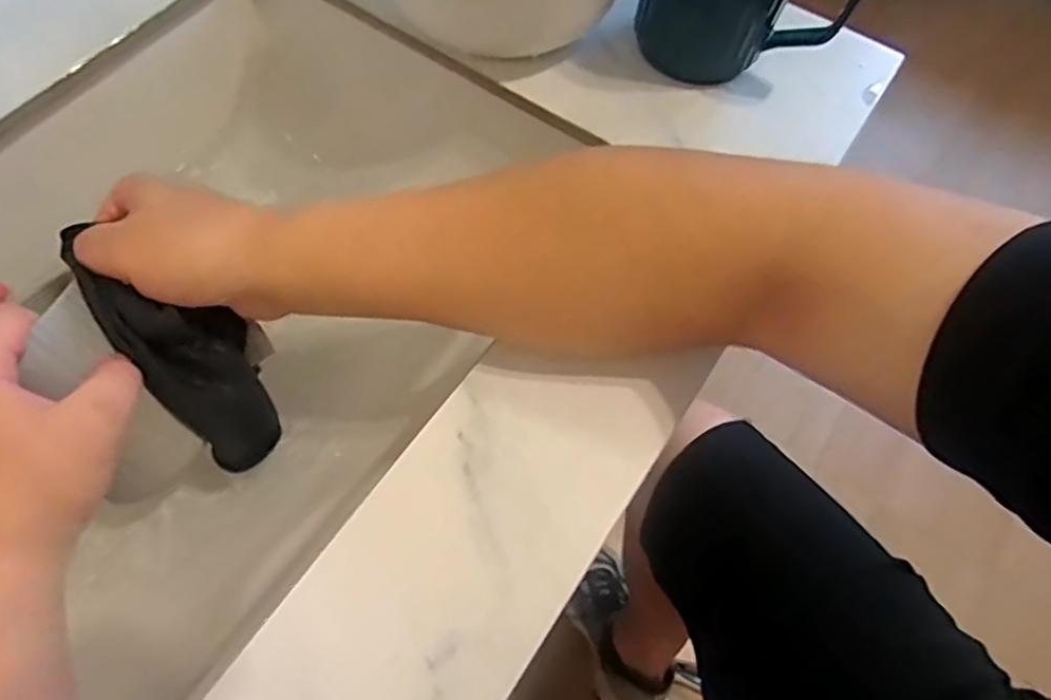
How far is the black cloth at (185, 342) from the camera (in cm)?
34.3
